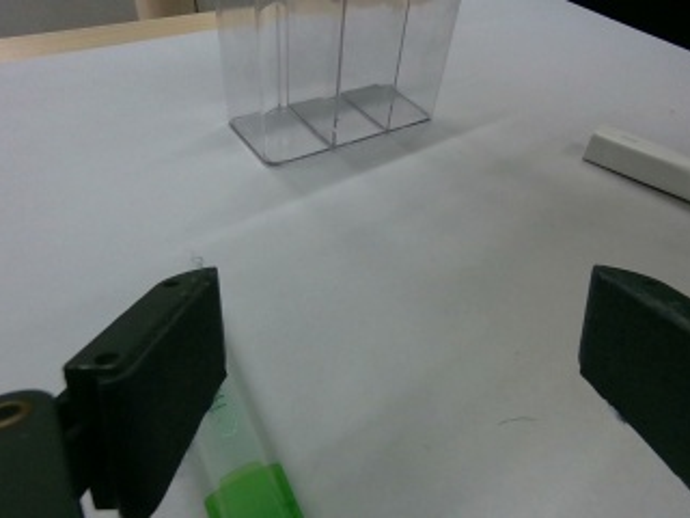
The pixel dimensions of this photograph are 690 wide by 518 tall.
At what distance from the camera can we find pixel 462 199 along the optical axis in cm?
26.1

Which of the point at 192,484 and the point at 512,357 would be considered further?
the point at 512,357

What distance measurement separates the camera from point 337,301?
8.01 inches

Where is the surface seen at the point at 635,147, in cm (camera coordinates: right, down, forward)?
(17.8, -6.8, 27.8)

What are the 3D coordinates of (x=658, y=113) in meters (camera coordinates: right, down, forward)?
(0.251, -0.117, 0.360)

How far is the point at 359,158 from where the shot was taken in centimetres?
28.2

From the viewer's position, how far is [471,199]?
0.860 feet

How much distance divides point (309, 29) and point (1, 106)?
0.657ft

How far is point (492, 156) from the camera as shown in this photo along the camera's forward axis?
0.29 m

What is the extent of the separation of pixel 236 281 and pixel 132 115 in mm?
156

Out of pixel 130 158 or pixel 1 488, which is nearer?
pixel 1 488

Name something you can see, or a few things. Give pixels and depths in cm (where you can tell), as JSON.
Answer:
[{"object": "white cap-like tube", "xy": [667, 171], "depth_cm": 27.1}, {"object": "clear box", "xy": [341, 76]}, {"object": "green marker", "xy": [242, 482], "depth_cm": 13.7}]

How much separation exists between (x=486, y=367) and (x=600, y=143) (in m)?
0.19

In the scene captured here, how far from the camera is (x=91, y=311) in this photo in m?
0.19

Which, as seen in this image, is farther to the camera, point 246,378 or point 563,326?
point 563,326

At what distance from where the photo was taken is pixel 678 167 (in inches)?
10.49

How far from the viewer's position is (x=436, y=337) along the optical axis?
0.636 feet
